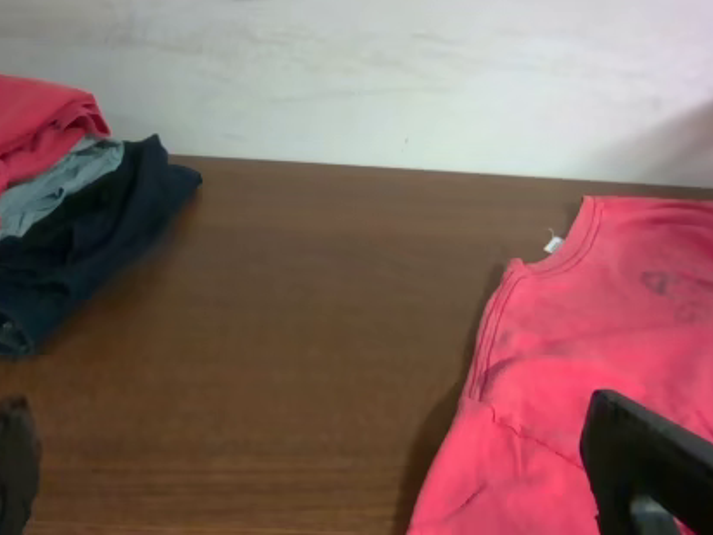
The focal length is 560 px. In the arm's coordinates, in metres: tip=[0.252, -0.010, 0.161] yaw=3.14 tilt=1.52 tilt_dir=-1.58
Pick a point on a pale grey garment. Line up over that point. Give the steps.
Pale grey garment: at (19, 210)
Spot straight below the gripper: below the image
Offset right in the image ~ -0.197 m
Offset up in the image ~ 0.282 m
Image right, in the arm's axes = (cos(yaw), sin(yaw)) = (cos(3.14), sin(3.14)) = (-1.000, 0.002)
Image up, in the arm's axes = (-sin(yaw), cos(yaw)) = (-0.002, -1.000)
Move = offset right * image right + offset up * image up = -0.197 * (-1.000, 0.002) + 0.282 * (-0.002, -1.000) = (0.196, -0.282) m
Goal = tip + move = (0.252, -0.010) + (0.196, -0.282) = (0.448, -0.292) m
Length of the move = sqrt(0.196**2 + (-0.282)**2) = 0.343 m
Lined up already (within 0.02 m)? 0.343 >= 0.02, so no
